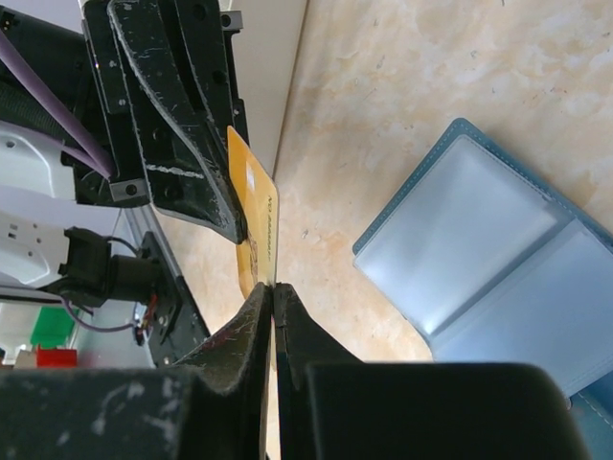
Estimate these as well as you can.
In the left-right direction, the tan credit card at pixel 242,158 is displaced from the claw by 0.5 in to the left.
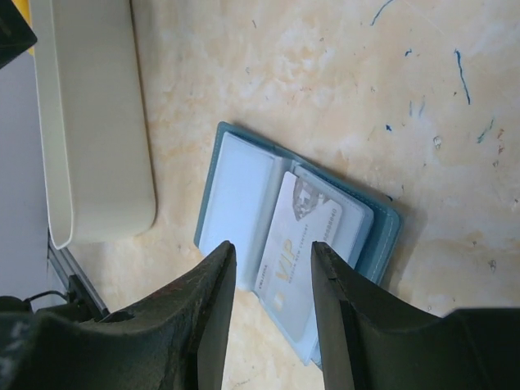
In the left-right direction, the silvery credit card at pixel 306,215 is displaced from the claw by 0.6 in to the right.
